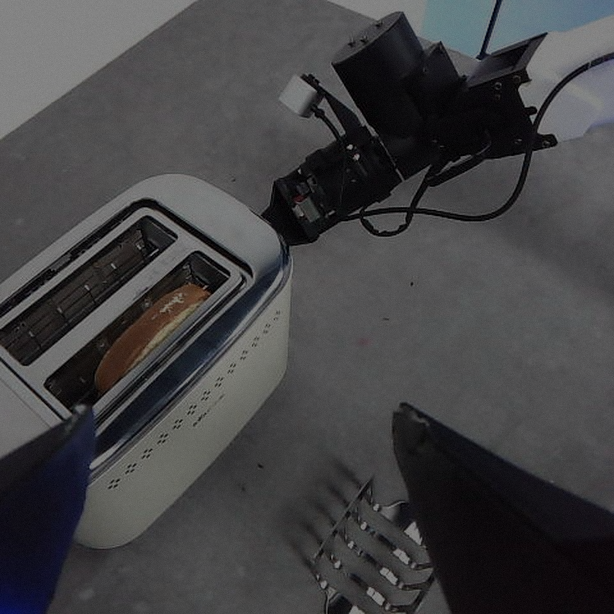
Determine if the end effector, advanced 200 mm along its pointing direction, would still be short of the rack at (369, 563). Yep
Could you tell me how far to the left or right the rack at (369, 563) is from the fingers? Should be 100 mm to the right.
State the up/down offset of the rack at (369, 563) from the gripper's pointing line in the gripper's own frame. Approximately 285 mm down.
